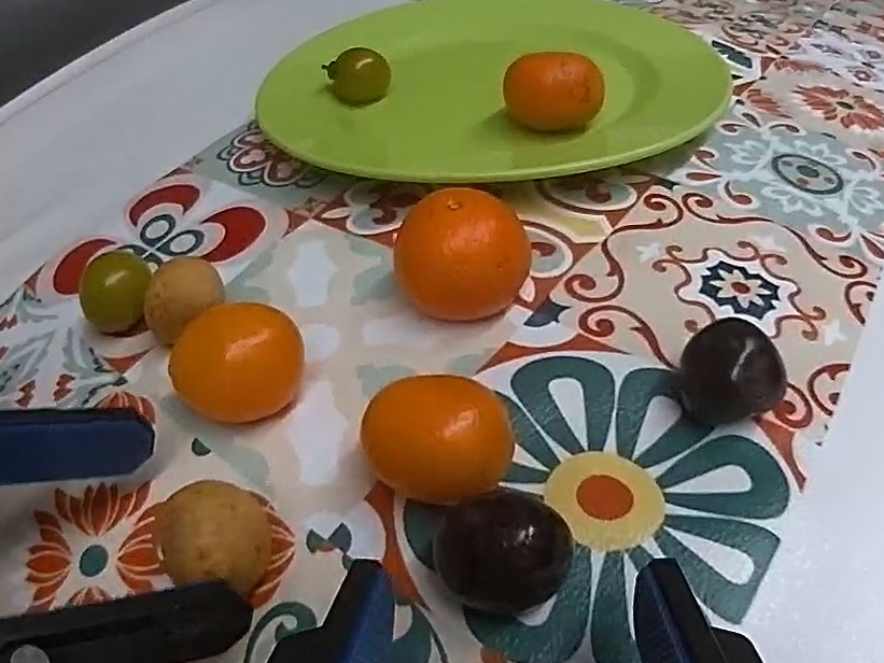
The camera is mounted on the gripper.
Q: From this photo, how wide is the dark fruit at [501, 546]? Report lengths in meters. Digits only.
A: 0.027
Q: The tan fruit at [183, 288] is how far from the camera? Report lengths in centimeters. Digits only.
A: 18.4
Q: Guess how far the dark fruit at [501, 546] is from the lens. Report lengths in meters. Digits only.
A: 0.129
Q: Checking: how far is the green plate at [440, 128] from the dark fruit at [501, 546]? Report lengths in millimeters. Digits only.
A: 202
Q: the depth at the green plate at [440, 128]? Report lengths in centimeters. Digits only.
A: 26.7
